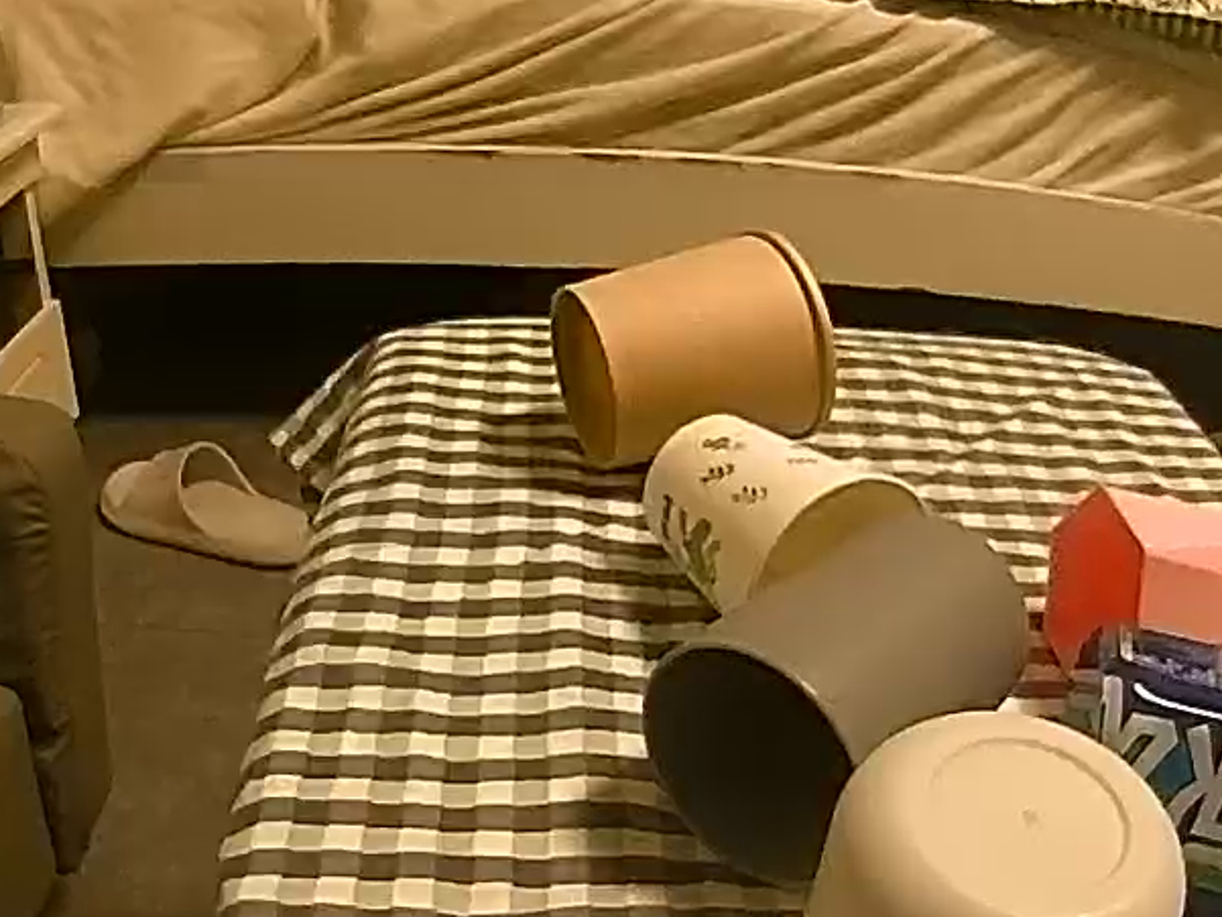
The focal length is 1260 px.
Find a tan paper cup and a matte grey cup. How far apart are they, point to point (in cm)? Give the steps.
Tan paper cup: pixel (720, 324), depth ≈ 45.0 cm
Matte grey cup: pixel (857, 663), depth ≈ 29.7 cm
Gap in the image plane ≈ 11.9 cm
Depth gap = 45.0 - 29.7 = 15.3 cm
Total distance = sqrt(gap in the image plane^2 + depth gap^2) = sqrt(11.9^2 + 15.3^2) = 19.4 cm
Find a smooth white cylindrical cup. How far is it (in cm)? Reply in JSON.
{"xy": [991, 848], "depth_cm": 20.1}
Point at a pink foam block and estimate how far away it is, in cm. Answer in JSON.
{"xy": [1206, 572], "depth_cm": 34.7}
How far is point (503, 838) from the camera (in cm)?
33.6
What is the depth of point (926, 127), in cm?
123.4
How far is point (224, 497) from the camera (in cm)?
135.5
